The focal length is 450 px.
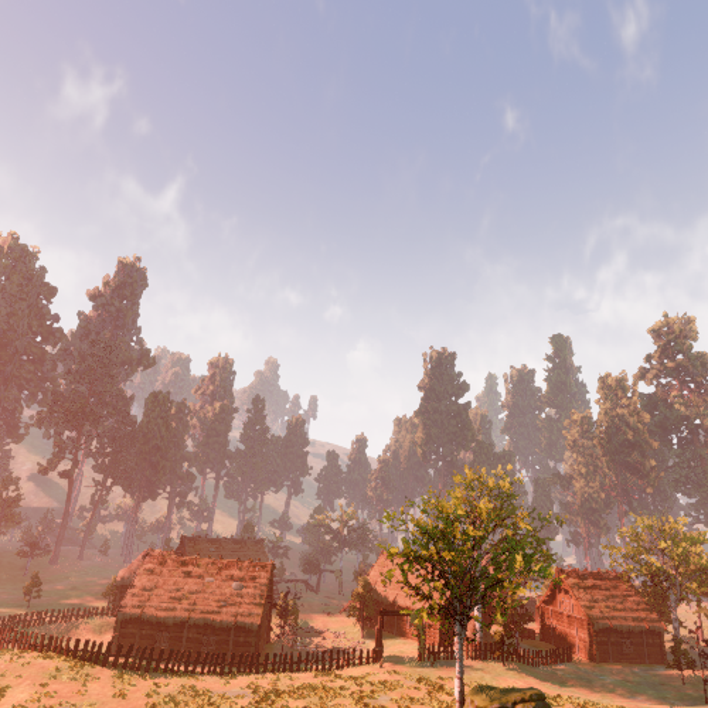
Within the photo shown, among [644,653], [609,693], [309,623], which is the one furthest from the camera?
[309,623]

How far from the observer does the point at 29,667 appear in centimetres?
2389

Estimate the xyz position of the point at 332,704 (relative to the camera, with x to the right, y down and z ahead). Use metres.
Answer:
(-1.29, 19.76, 24.46)

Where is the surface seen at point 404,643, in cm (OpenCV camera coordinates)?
(496, 2941, 4452)

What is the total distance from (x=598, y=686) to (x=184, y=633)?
34.4m

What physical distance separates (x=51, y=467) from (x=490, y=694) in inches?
2723

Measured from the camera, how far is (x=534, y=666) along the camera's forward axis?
40004 millimetres

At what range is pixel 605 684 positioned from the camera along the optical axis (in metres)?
36.5

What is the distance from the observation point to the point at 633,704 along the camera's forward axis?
2919 cm

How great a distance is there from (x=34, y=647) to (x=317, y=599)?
44544 mm

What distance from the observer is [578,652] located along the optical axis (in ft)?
147

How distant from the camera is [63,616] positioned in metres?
40.9

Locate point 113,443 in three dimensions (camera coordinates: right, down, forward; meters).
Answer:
(-40.90, 15.58, 74.98)

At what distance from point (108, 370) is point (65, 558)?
30296mm

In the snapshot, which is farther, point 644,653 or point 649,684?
point 644,653

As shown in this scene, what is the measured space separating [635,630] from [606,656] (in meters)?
3.98

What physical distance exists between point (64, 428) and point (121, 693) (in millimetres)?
59283

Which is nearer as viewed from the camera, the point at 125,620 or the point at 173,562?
the point at 125,620

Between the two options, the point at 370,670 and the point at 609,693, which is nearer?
the point at 370,670

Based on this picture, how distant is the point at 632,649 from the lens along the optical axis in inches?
1744

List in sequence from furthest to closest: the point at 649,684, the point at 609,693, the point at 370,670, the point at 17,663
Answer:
the point at 649,684 > the point at 609,693 > the point at 370,670 > the point at 17,663

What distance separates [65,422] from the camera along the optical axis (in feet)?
225

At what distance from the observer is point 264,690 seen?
2614 cm
